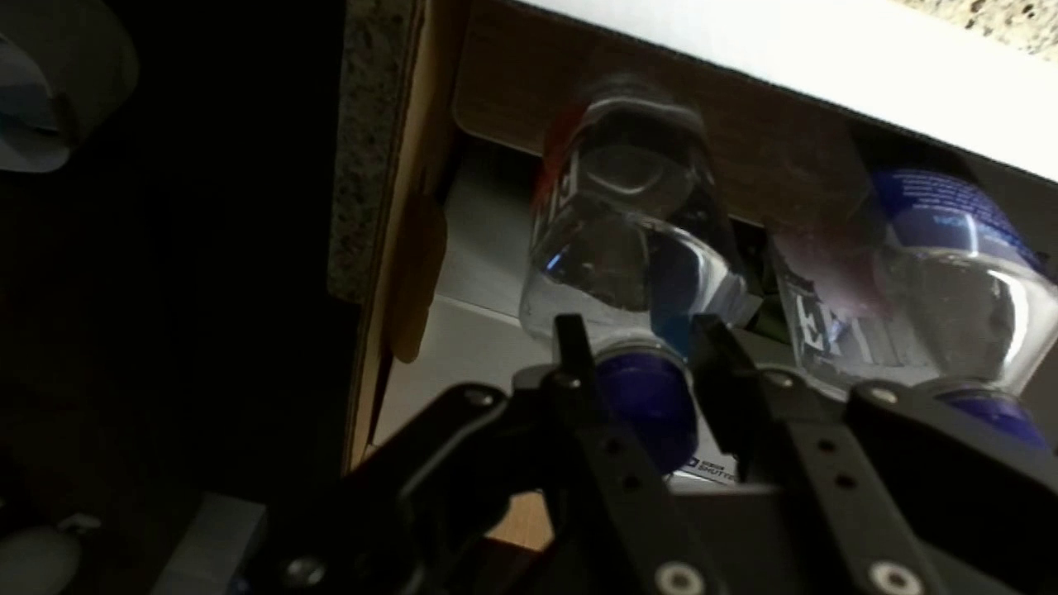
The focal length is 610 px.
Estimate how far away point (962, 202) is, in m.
0.192
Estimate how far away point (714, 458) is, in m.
0.353
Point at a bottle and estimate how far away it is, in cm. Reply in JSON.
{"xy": [633, 257], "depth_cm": 18.8}
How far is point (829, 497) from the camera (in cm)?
8.5
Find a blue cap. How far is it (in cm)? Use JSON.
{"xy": [645, 389], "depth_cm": 15.1}
